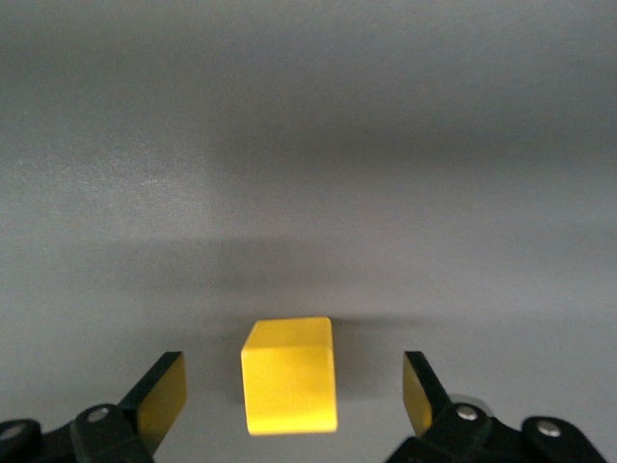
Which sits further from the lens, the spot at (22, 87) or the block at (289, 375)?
the spot at (22, 87)
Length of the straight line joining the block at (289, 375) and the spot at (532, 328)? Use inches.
roughly 6 in
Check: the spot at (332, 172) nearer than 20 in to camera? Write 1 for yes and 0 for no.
1
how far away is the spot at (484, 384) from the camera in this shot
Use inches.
roughly 10 in
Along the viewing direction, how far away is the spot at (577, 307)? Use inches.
roughly 9 in
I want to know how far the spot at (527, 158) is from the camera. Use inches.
roughly 9 in
